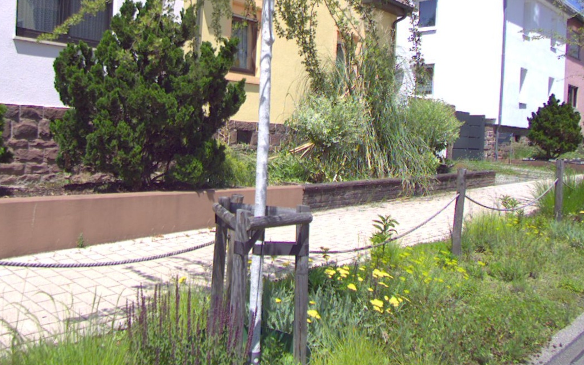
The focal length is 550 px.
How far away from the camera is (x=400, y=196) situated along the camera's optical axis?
10.8 meters

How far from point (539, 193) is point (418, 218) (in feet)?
7.96

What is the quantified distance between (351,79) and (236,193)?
5.50 metres

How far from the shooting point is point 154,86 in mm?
6069

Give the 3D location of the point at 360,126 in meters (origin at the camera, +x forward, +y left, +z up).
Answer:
(10.33, -1.21, 0.98)

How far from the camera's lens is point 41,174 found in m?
8.06

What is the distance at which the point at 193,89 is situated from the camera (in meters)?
6.34

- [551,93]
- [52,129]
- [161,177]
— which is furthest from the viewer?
[551,93]

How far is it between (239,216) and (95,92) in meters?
2.51

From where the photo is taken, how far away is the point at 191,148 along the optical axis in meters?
7.04

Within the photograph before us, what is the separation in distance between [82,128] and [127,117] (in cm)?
57

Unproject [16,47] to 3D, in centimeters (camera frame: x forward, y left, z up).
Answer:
(747, 404, 191)

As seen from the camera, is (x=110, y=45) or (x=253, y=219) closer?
(x=110, y=45)

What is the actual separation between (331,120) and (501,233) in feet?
11.5

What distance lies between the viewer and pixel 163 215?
6.42m

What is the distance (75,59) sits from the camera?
259 inches

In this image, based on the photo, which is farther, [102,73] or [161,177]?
[161,177]

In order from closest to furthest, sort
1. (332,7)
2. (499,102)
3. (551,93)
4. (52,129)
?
(332,7)
(52,129)
(499,102)
(551,93)

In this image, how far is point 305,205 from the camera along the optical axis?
8.57 metres

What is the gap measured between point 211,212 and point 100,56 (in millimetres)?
2367

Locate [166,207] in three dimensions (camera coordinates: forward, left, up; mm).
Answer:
(6419, 1479, -294)

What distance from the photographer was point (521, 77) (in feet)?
79.6

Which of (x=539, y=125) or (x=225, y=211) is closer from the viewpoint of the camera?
(x=225, y=211)
